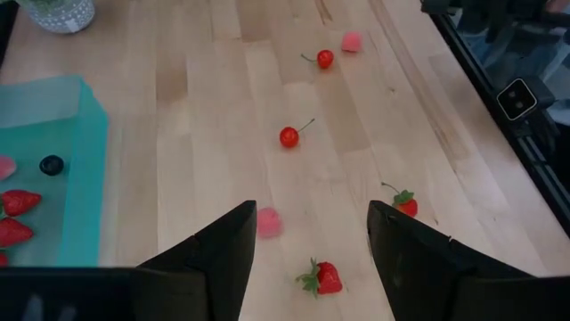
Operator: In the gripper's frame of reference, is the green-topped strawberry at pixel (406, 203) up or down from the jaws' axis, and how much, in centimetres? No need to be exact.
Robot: 10 cm down.
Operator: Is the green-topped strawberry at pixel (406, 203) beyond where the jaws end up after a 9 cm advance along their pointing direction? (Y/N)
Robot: Y.
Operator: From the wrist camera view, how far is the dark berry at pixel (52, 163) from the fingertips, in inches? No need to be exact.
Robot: 16 in.
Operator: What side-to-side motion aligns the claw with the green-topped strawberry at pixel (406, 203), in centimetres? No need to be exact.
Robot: 13 cm to the right.
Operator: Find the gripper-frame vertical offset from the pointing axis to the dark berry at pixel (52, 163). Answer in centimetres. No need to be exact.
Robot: 7 cm down.
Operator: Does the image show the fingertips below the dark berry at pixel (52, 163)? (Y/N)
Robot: Y.
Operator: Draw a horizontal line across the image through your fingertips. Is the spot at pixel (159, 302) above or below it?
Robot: Below.
